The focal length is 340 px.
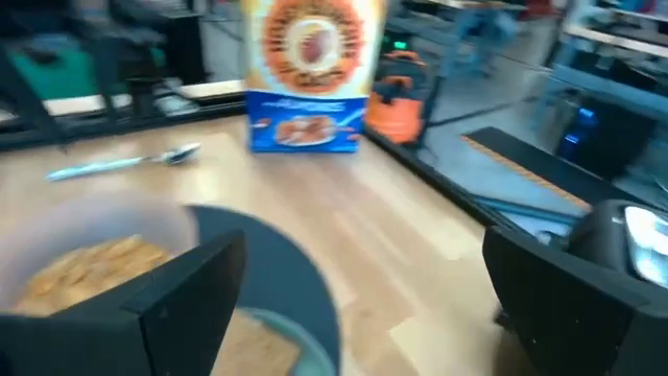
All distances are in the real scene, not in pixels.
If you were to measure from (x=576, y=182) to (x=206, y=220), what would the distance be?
257.6cm

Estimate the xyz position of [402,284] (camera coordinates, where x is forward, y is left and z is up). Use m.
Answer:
(0.403, -0.083, -0.119)

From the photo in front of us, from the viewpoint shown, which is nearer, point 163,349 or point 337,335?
point 163,349

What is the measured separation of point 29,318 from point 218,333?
0.052m

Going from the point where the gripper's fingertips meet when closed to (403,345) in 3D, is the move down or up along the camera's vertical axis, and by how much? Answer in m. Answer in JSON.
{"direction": "down", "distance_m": 0.143}

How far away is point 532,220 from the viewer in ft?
6.172

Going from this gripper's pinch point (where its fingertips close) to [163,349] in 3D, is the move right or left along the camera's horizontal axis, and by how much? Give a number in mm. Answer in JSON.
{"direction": "left", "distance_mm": 42}

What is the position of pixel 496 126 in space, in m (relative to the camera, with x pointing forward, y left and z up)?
(2.916, -1.411, 0.494)

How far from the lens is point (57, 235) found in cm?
35.6

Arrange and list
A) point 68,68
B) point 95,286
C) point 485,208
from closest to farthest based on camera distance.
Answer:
1. point 95,286
2. point 485,208
3. point 68,68

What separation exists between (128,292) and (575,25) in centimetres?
350.0

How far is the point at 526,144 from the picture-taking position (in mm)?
2675

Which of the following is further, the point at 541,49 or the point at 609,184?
the point at 541,49

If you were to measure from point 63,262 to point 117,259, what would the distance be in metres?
0.050

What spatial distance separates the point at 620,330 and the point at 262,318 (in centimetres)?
30.3

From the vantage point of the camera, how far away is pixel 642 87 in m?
2.385

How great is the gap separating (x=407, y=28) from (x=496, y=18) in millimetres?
1007

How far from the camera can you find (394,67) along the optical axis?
2.143 meters

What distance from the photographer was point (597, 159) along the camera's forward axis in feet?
7.877

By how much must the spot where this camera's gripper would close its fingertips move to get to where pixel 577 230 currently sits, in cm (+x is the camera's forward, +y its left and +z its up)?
(16.6, -18.9, -1.9)

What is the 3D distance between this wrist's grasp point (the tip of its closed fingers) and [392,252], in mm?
349

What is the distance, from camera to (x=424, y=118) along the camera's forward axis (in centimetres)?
234.1

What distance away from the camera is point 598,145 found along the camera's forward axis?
240.4 centimetres

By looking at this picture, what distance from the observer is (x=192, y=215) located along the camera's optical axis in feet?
1.494

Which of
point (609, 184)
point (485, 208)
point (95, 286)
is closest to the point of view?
point (95, 286)

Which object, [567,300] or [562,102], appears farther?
[562,102]

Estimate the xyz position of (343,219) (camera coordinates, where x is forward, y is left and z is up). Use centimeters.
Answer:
(48.4, -1.7, -5.0)
